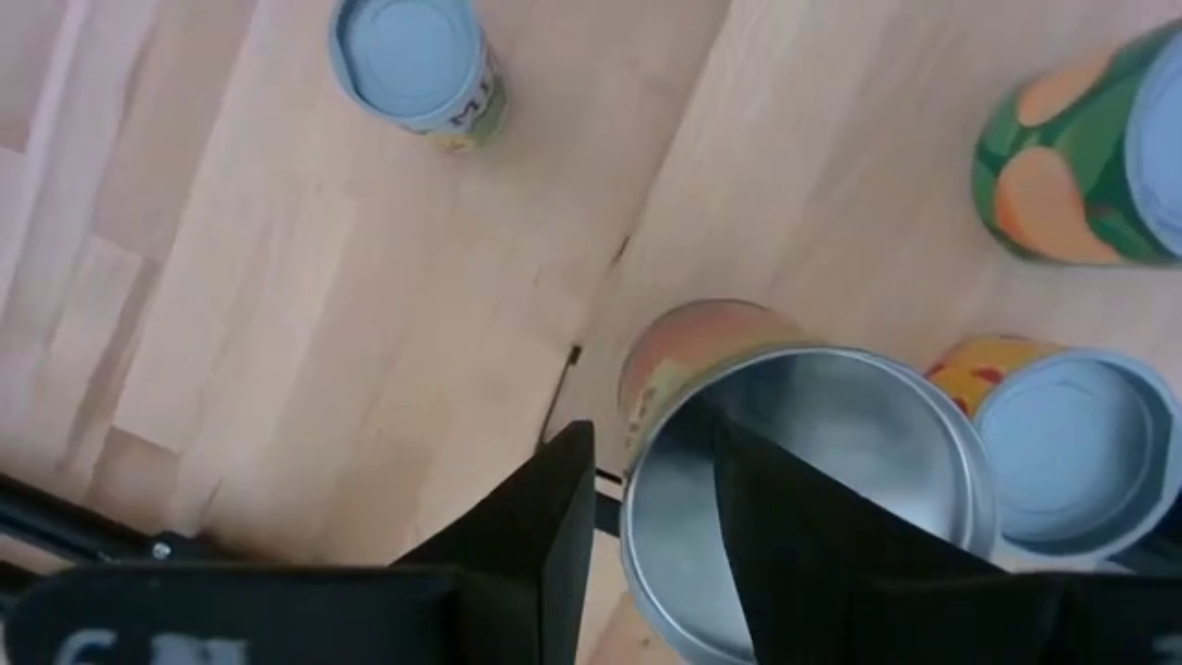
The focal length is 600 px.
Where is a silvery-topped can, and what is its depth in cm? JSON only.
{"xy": [416, 67], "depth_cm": 25.3}
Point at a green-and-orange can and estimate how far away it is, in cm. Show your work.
Location: (1077, 156)
Opposite edges: (1076, 63), (1076, 263)
Apparent size = 263 - 63 = 200 px
True size ~ 5.5 cm
Depth = focal length * true size / apparent size = 600 * 5.5 / 200 = 16.5 cm
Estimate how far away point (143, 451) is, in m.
0.36
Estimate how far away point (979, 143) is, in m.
0.19
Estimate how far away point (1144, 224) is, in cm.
14.1
